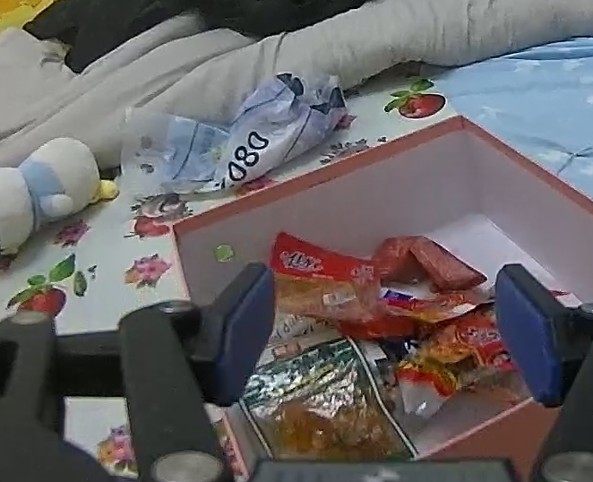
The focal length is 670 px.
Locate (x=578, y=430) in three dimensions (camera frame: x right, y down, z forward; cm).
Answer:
(2.9, 2.1, 6.4)

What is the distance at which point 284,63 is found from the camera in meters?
0.96

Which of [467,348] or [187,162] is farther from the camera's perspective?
[187,162]

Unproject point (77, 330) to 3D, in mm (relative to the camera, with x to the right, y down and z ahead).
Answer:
(-237, 102, 690)

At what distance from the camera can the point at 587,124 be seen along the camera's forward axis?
756 millimetres

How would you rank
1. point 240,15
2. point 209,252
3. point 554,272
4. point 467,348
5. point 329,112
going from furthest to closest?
1. point 240,15
2. point 329,112
3. point 209,252
4. point 554,272
5. point 467,348

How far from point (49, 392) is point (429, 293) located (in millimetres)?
536

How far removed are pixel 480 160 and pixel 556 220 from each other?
12.8cm

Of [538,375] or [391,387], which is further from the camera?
[391,387]

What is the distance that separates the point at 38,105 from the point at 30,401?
1.07 m

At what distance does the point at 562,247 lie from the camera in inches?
21.04

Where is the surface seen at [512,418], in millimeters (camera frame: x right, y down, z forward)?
(110, 97, 330)

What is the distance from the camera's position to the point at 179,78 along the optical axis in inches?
38.83

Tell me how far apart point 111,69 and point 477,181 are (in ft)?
2.17

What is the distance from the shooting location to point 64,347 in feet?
0.32

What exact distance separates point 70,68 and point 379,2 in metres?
0.61

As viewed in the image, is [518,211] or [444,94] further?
[444,94]

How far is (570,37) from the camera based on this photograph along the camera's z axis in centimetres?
92.6

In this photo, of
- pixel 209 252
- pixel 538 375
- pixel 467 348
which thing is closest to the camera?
pixel 538 375

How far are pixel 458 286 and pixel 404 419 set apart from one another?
0.16 meters

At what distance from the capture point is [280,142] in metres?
0.83

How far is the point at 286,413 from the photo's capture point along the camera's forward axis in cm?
46.9

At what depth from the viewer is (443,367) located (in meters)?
0.45
